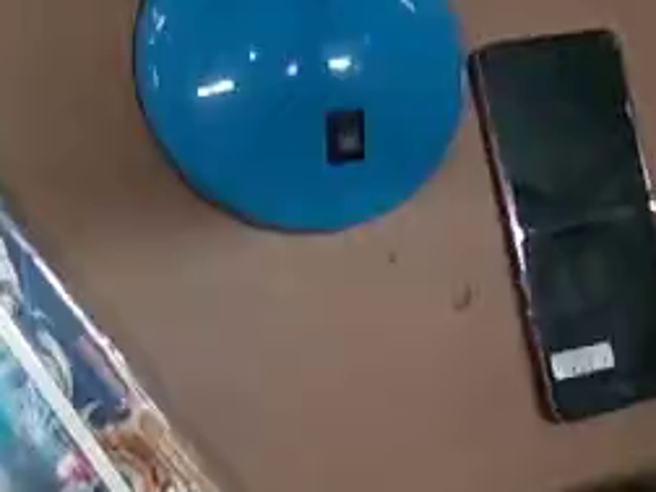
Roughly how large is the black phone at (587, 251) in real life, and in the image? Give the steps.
Physical size ≈ 16.7 cm
Edges: (539, 37), (622, 405)
Size in the image = √((622 - 539)² + (405 - 37)²) = 377 px
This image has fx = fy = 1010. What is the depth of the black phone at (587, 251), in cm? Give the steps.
Depth = focal length × physical size / size in the image = 1010 × 16.7 / 377 = 44.7 cm
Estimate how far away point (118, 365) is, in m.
0.381
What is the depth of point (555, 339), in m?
0.437
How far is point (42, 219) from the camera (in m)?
0.384
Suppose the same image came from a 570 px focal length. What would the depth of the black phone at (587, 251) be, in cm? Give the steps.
Depth = focal length × physical size / size in the image = 570 × 16.7 / 377 = 25.2 cm
